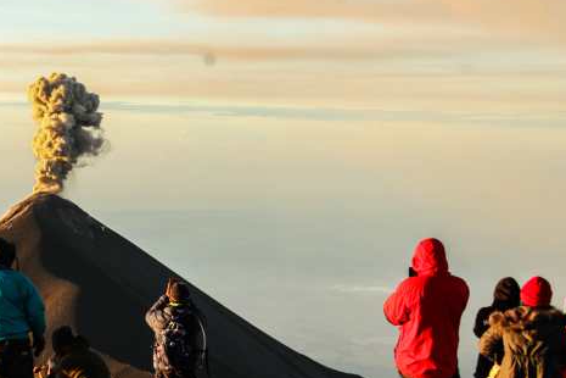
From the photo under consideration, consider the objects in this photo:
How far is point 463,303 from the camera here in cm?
1172

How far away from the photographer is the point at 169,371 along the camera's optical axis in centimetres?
1411

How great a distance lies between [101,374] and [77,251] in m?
41.4

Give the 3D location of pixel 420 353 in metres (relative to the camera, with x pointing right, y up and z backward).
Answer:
(1.22, -1.46, -11.61)

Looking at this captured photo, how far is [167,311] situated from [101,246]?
42505mm

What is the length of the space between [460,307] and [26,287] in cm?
422

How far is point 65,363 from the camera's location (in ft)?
43.6

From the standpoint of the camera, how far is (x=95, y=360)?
534 inches

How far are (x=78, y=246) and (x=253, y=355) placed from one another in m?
9.49

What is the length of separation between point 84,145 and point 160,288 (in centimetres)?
1293

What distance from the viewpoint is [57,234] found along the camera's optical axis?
55.4 meters

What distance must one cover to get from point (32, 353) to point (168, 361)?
171 cm

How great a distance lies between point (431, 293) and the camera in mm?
11614

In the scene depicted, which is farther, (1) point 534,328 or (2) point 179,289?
(2) point 179,289

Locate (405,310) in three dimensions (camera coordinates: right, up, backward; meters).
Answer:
(1.10, -1.09, -11.69)

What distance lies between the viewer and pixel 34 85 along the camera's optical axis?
64.9m

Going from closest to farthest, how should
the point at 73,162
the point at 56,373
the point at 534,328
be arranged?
the point at 534,328
the point at 56,373
the point at 73,162

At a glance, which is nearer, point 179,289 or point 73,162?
point 179,289

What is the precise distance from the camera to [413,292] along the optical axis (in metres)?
11.6

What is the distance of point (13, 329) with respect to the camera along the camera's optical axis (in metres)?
12.6

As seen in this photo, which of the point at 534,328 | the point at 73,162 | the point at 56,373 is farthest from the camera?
the point at 73,162

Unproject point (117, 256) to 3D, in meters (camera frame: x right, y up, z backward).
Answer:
(-7.25, -2.96, -56.01)

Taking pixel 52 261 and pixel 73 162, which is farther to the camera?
pixel 73 162
